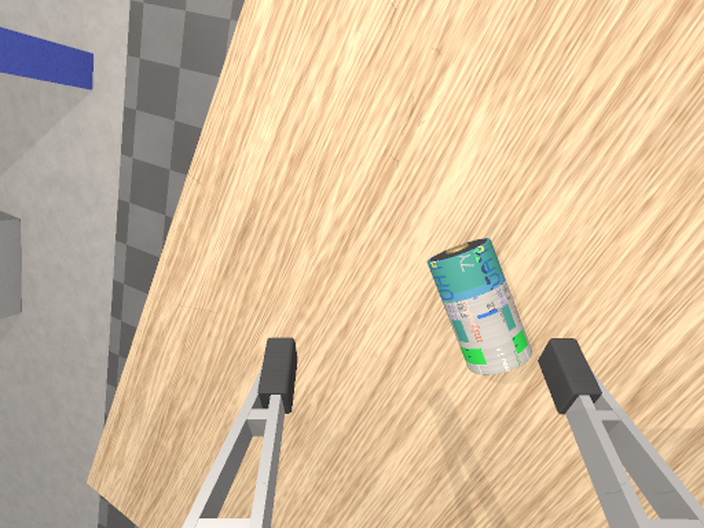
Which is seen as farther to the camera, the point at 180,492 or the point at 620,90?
the point at 180,492

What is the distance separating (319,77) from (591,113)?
0.138 meters

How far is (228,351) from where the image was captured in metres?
0.288

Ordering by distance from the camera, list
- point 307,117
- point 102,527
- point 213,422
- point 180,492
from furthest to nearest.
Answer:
point 102,527 > point 180,492 > point 213,422 > point 307,117

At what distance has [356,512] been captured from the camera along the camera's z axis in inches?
11.10

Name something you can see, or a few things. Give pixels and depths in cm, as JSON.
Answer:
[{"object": "battery", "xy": [480, 307], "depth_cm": 19.0}]

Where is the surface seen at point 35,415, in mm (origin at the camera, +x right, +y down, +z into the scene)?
(-1558, 747, 1990)

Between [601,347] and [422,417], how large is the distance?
107mm

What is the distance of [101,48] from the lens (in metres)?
1.391

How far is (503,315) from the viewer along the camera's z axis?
19.1cm

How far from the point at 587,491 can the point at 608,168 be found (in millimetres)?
176

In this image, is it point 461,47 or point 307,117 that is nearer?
point 461,47

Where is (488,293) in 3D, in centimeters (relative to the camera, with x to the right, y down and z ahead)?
(6.4, 1.4, 18.9)

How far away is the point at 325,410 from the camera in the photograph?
0.893ft

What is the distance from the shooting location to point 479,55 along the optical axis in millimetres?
197

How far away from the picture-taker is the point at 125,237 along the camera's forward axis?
298 mm

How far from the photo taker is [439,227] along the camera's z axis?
22.1 centimetres

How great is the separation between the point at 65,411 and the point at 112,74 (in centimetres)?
153.0
